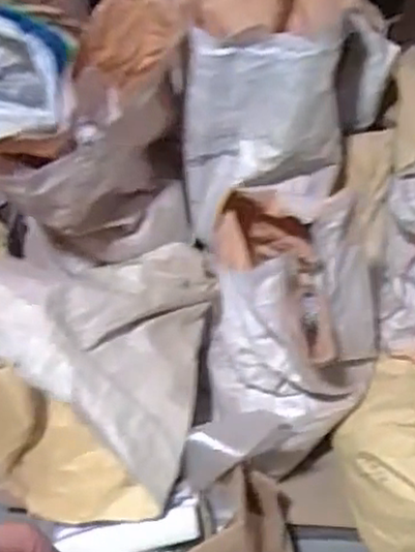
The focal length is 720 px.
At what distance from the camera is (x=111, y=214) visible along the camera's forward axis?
1.319m

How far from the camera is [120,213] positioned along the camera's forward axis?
1322 millimetres

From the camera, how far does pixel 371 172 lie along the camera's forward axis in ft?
4.938

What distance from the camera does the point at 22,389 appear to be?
1148 mm

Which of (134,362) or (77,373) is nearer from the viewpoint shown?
(77,373)

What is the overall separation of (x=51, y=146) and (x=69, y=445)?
1.577 feet

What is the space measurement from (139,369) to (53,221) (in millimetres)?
291

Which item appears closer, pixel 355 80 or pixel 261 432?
pixel 261 432

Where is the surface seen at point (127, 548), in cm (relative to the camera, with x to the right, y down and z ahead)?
(-11.8, 40.2, 100.6)

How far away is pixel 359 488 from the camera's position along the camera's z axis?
1.182 m

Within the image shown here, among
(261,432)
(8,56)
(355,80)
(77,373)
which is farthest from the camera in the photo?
(8,56)

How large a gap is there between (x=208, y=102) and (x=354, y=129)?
40.2 centimetres

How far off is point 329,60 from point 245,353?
18.26 inches

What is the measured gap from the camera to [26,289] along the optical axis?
1.026m

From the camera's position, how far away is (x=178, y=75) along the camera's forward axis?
1.277m

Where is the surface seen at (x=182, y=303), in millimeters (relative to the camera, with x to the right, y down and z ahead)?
(-43, 49, 1240)

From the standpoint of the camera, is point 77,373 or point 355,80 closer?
point 77,373

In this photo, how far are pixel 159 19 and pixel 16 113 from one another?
415 mm

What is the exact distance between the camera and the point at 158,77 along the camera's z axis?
1.284 meters

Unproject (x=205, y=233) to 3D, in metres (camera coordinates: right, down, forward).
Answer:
(-0.005, -0.080, 1.444)

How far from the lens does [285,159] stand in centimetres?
130.2

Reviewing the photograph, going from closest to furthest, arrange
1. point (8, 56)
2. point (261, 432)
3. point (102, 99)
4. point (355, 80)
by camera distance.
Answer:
1. point (261, 432)
2. point (102, 99)
3. point (355, 80)
4. point (8, 56)

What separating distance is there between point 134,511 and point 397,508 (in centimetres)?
44.1
